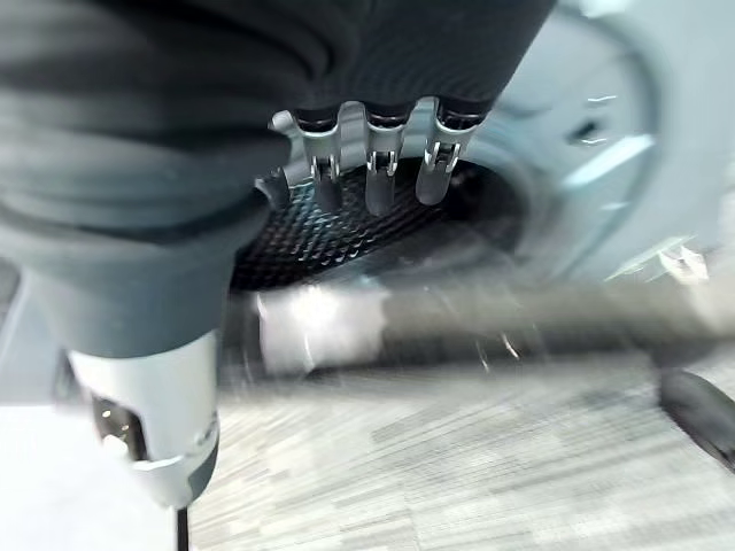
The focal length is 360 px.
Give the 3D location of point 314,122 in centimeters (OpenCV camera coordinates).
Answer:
(-1.0, -5.0, 10.6)

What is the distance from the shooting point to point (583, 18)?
13.5 cm

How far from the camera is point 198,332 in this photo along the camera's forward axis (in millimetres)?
61

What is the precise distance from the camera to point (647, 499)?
1.517 ft

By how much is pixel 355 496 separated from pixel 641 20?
86.8 centimetres

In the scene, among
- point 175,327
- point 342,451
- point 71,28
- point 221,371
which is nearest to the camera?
point 71,28

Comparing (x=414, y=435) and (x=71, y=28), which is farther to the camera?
(x=414, y=435)

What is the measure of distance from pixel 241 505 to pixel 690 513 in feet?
3.48

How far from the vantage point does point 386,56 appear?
2.48 inches

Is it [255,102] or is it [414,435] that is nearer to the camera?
[255,102]

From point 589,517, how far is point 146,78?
0.67 meters

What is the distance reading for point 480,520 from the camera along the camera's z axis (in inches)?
23.75

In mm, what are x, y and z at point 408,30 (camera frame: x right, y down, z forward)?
(9, -42, 59)

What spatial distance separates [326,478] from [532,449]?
491 millimetres

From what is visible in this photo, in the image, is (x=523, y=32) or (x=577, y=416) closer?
(x=523, y=32)

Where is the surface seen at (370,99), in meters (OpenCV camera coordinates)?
(0.004, -0.040, 0.075)

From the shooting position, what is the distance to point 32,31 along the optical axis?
0.03 m

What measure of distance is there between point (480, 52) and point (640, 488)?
2.010 feet

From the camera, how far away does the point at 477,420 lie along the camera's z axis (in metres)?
0.63

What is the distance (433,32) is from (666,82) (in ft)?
0.56

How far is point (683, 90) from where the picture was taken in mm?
164

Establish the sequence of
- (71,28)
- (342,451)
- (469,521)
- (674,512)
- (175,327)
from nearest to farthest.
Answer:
(71,28)
(175,327)
(674,512)
(469,521)
(342,451)

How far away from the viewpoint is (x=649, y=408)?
1.560ft
